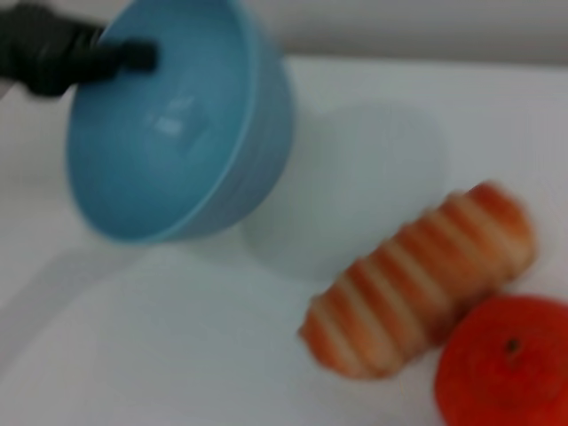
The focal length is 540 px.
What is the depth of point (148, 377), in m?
0.378
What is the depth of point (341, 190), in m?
0.406
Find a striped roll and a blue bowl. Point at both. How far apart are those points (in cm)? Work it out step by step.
Striped roll: pixel (350, 327), depth ≈ 29.4 cm
Blue bowl: pixel (178, 148), depth ≈ 39.6 cm
Gap in the image plane ≈ 15.9 cm
Depth gap = 39.6 - 29.4 = 10.2 cm
Total distance = √(gap in the image plane² + depth gap²) = √(15.9² + 10.2²) = 18.9 cm
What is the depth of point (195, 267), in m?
0.421
